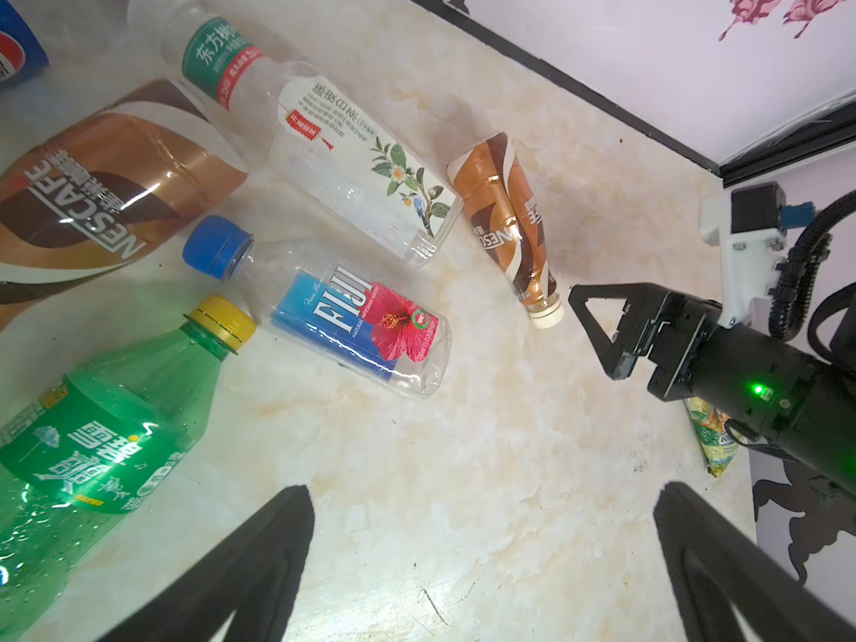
**Question:** After mirroring the image horizontally, which of the two has the smaller x coordinate, the green bottle located at (87, 451) or the white label located at (383, 178)?
[1] the green bottle
[2] the white label
**Answer:** [2]

**Question:** Would a coin placed midway between the white label located at (383, 178) and the green-and-red label located at (218, 55) be on the right of the green-and-red label located at (218, 55) in the photo?
[1] no
[2] yes
**Answer:** [2]

**Question:** Pushing the blue cap located at (218, 239) away from the green bottle located at (87, 451): right or left, camera view?
[1] right
[2] left
**Answer:** [1]

**Question:** Which is nearer to bumping into the top border of the picture: the green-and-red label located at (218, 55) or the blue cap located at (218, 239)?
[1] the green-and-red label
[2] the blue cap
**Answer:** [1]

**Question:** If you wanted to hide one of these under the other, which would go on top, the blue cap located at (218, 239) or the white label located at (383, 178)?
[1] the white label
[2] the blue cap
**Answer:** [1]

**Question:** Would the white label located at (383, 178) take up less room on the table than the blue cap located at (218, 239)?
[1] no
[2] yes
**Answer:** [1]

